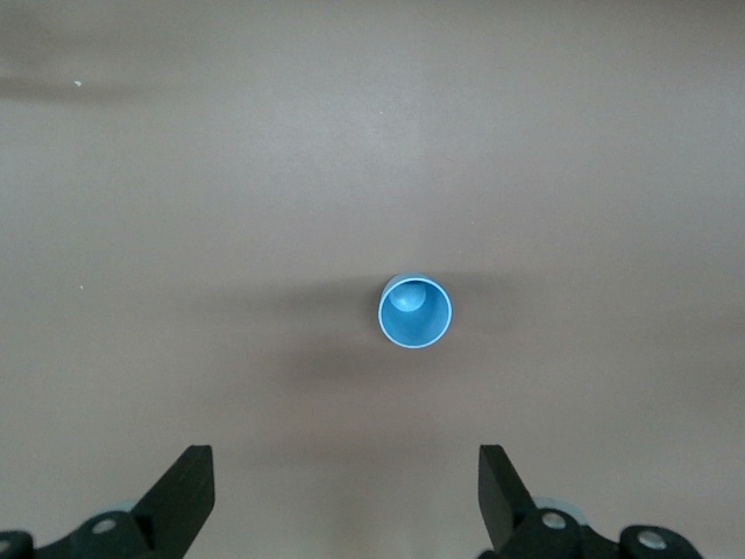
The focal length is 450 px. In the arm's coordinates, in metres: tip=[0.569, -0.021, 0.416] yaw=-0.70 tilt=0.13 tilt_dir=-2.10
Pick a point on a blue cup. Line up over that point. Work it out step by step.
Blue cup: at (414, 311)
Spot straight below the gripper: (360, 264)
Offset right in the image ≈ 0.067 m
Offset up in the image ≈ -0.060 m
Image right, in the arm's axes = (cos(yaw), sin(yaw)) = (cos(-0.70), sin(-0.70)) = (0.765, -0.644)
Image up, in the arm's axes = (-sin(yaw), cos(yaw)) = (0.644, 0.765)
Move = offset right × image right + offset up × image up = 0.067 × (0.765, -0.644) + (-0.060) × (0.644, 0.765) = (0.013, -0.089) m
New position = tip + move = (0.569, -0.021) + (0.013, -0.089) = (0.582, -0.110) m
Distance to move = √(0.013² + (-0.089)²) = 0.090 m
Lined up already (within 0.02 m)? 0.090 ≥ 0.02, so no
